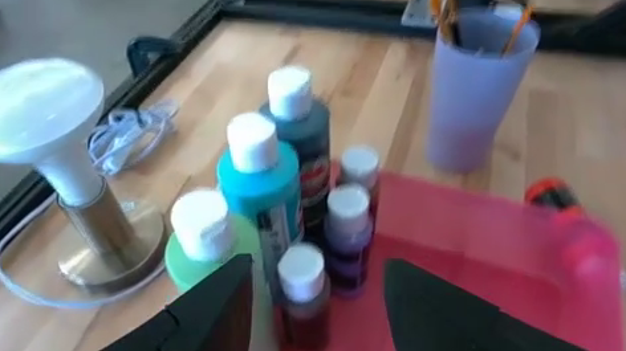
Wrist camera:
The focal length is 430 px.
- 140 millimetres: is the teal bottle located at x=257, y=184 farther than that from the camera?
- Yep.
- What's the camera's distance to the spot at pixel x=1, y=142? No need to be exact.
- Approximately 237 millimetres.
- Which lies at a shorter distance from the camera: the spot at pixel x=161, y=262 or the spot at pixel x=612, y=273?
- The spot at pixel x=612, y=273.
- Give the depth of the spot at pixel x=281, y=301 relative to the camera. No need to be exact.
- Approximately 266 millimetres.
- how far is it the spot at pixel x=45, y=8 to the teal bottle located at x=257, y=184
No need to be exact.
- Approximately 3320 millimetres.
